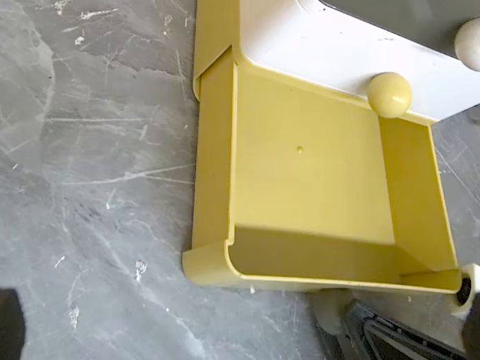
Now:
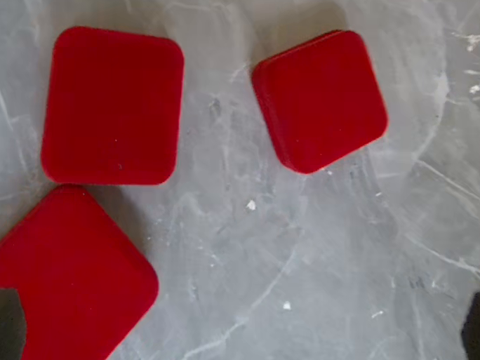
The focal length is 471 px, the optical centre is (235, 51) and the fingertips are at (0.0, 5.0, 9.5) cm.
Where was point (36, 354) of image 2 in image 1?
out of view
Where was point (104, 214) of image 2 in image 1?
out of view
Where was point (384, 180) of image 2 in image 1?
[15, 152]
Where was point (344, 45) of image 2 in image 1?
out of view
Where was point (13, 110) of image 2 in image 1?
out of view
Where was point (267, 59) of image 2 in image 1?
out of view
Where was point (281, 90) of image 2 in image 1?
out of view
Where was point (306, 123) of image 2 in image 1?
out of view
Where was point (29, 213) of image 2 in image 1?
out of view
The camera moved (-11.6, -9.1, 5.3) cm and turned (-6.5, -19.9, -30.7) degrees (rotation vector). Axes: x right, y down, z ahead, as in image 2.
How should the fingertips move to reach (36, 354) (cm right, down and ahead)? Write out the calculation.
Same point in image 1: out of view, so can't triangulate
Depth by eye ~ 17.4 cm
Right of the camera ~ -7.4 cm
Down from the camera ~ 10.5 cm
From the fingertips = (right, down, depth) - fingertips = (-7.4, 10.5, 17.4) - (0.0, 5.0, 9.5) = (-7.4, 5.5, 7.9) cm
Between the fingers? no
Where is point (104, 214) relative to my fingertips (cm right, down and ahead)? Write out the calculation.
Same point in image 1: out of view, so can't triangulate
Depth by eye ~ 19.4 cm
Right of the camera ~ -5.4 cm
Down from the camera ~ 6.3 cm
From the fingertips = (right, down, depth) - fingertips = (-5.4, 6.3, 19.4) - (0.0, 5.0, 9.5) = (-5.4, 1.3, 9.9) cm
Between the fingers? no
